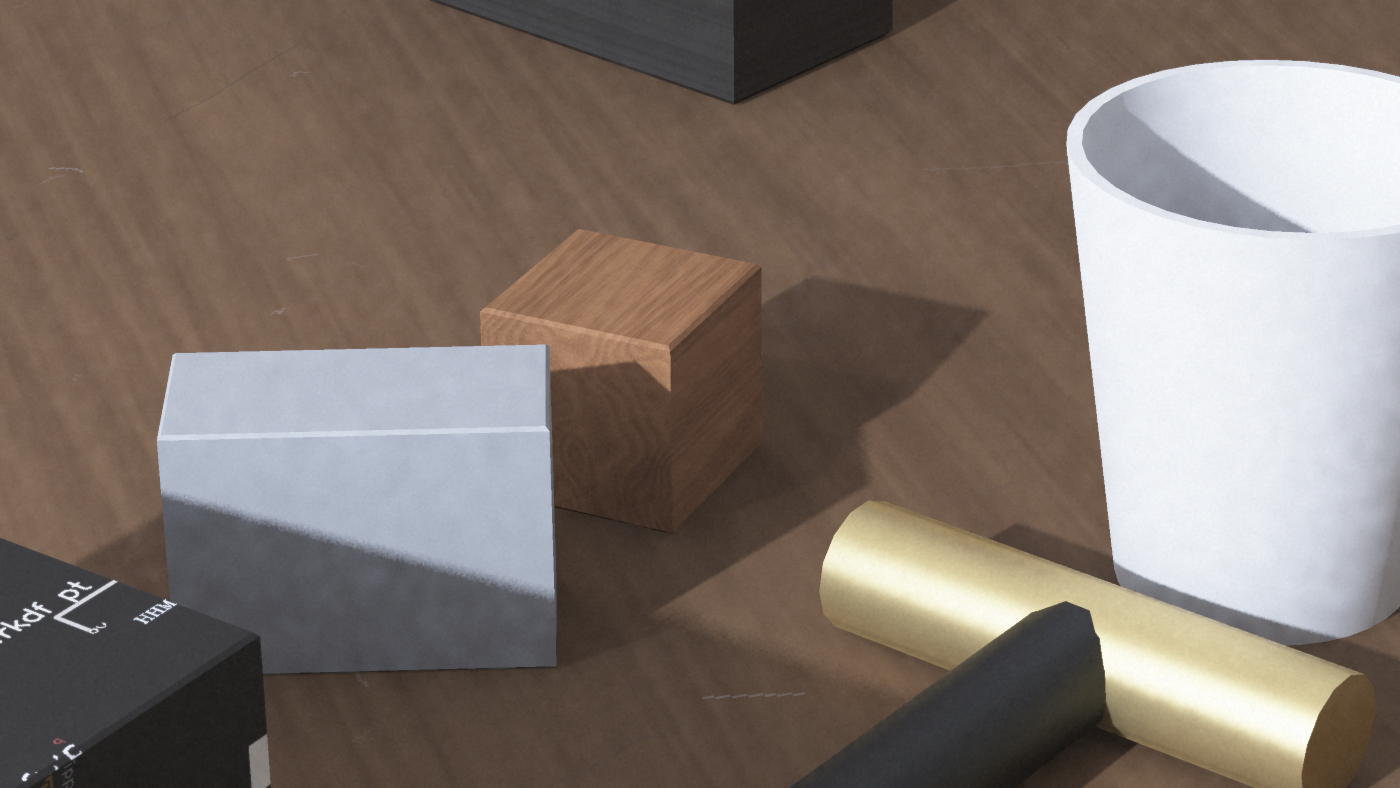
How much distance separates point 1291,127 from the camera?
2.685ft

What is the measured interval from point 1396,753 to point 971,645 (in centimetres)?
8.3

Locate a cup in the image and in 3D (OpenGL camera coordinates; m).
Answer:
(1247, 338), at (0.104, 0.011, -0.756)

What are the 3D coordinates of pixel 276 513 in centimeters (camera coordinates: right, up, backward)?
(-8.2, -2.3, -77.2)

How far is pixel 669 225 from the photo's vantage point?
975mm

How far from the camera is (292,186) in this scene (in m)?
1.00

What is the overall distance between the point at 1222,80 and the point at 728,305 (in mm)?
114

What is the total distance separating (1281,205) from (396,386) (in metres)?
0.19

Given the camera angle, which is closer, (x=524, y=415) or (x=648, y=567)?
(x=524, y=415)

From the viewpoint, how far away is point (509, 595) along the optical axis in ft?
2.57

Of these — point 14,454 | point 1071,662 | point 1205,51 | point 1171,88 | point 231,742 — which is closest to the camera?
point 231,742

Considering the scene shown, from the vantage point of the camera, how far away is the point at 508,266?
95.6cm

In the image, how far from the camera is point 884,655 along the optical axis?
794 mm

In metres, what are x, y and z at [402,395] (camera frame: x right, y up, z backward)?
(-0.058, 0.000, -0.778)

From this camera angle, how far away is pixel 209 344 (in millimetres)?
920

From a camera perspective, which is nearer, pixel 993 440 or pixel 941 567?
pixel 941 567

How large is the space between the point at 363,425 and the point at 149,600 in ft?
0.49

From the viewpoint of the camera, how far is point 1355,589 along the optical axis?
0.79 m
